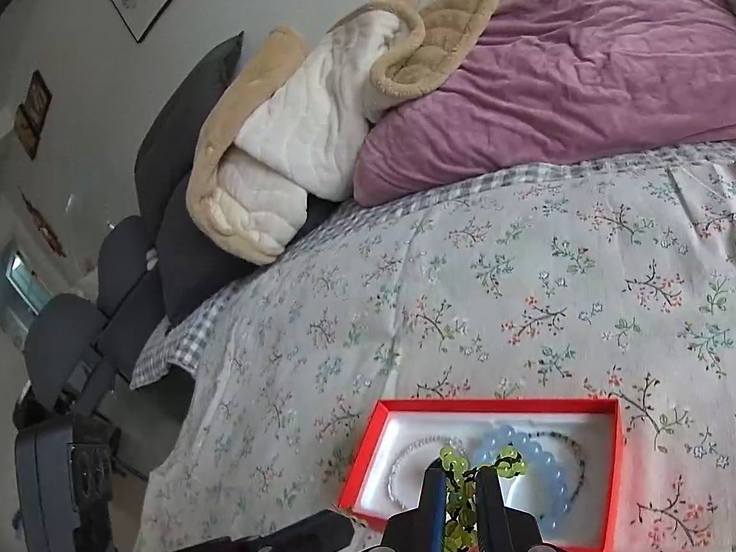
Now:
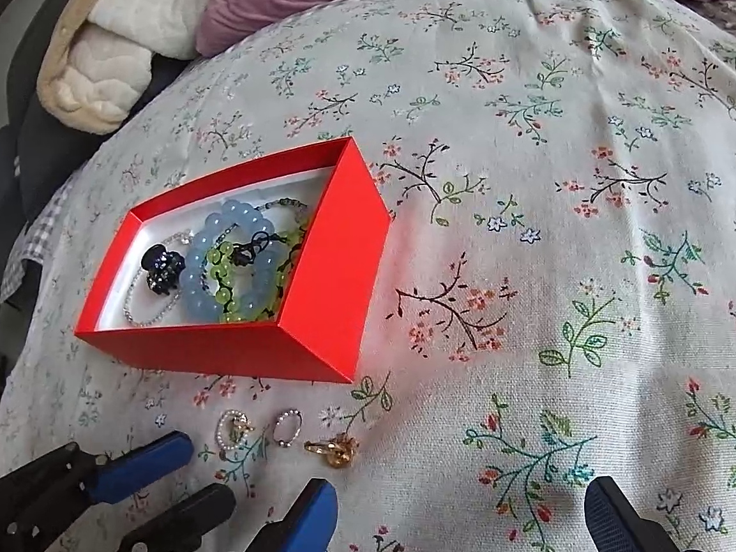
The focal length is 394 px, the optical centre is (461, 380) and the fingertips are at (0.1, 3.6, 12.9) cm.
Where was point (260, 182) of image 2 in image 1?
[530, 414]
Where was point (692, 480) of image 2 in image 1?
out of view
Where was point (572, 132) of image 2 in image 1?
out of view
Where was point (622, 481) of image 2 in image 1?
out of view
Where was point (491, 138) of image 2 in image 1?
[688, 373]
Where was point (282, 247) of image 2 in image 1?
[569, 480]
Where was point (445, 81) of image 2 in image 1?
[638, 303]
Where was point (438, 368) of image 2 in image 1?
out of view
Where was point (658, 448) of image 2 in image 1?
out of view
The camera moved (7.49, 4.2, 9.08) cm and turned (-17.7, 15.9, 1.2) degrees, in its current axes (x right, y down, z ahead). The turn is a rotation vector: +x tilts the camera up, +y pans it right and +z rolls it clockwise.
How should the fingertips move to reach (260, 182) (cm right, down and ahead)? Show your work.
Match in image 1: (530, 414)
Lens distortion: too large to triangulate
Estimated depth ≈ 16.1 cm
Right of the camera ≈ -10.1 cm
Down from the camera ≈ -9.9 cm
Offset = (right, down, depth) - fingertips = (-10.1, -9.9, 16.1) - (0.1, 3.6, 12.9) = (-10.2, -13.5, 3.2) cm
Would closing now pinch that exact spot? no
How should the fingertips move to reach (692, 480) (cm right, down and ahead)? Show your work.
Match in image 1: out of view, so can't triangulate
Estimated depth ≈ 11.9 cm
Right of the camera ≈ 8.1 cm
Down from the camera ≈ 3.5 cm
Offset = (right, down, depth) - fingertips = (8.1, 3.5, 11.9) - (0.1, 3.6, 12.9) = (8.0, -0.1, -1.0) cm
Would closing now pinch that exact spot? no
